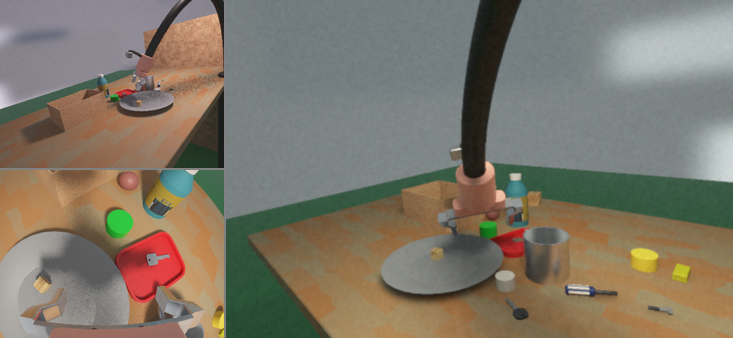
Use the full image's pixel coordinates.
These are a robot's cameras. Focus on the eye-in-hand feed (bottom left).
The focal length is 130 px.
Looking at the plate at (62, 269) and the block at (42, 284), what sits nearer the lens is the block.
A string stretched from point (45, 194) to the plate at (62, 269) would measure 16.5 cm.
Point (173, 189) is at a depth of 16.7 cm.
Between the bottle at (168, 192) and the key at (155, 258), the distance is 11.8 cm.
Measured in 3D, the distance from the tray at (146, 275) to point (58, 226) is 17.9 cm.
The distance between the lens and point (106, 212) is 23.9 cm.
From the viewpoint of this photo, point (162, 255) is 23.3 cm away.
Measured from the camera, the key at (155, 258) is 22.8 cm away.
